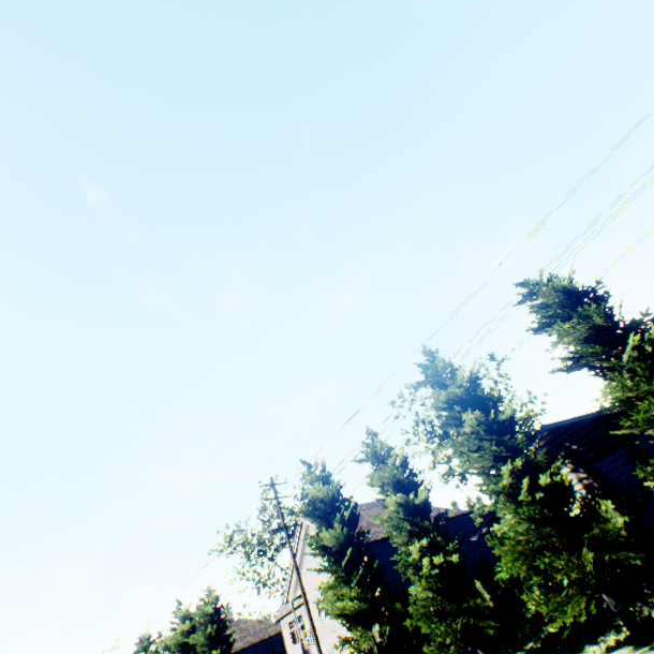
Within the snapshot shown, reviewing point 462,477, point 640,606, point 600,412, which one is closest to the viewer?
point 640,606

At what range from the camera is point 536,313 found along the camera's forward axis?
13.2 meters

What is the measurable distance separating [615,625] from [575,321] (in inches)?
371

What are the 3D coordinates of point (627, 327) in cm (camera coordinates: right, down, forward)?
(1003, 4, 1140)

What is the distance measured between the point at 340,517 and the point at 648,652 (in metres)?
13.5

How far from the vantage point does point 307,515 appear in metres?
20.2

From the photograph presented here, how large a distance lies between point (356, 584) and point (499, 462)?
34.5ft

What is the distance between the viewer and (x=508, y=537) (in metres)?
13.5

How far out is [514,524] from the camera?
12.5m

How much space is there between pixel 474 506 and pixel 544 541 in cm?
6476

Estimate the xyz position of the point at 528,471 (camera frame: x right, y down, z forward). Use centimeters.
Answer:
(767, 551, 1301)

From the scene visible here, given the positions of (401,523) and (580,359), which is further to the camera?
(401,523)

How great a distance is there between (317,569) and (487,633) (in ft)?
31.6

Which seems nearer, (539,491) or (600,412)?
(539,491)

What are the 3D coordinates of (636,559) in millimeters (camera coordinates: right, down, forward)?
(9620, 7222, 10596)

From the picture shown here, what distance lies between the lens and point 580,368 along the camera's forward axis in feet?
40.8

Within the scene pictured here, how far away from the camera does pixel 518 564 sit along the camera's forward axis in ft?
39.3

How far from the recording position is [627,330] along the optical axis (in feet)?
37.6

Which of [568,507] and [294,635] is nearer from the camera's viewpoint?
[568,507]

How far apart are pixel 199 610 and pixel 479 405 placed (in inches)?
1151

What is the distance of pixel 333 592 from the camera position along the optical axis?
18.3 metres

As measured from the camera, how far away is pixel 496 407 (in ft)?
50.1

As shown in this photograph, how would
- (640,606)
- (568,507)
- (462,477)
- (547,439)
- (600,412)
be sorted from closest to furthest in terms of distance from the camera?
(640,606)
(568,507)
(600,412)
(547,439)
(462,477)
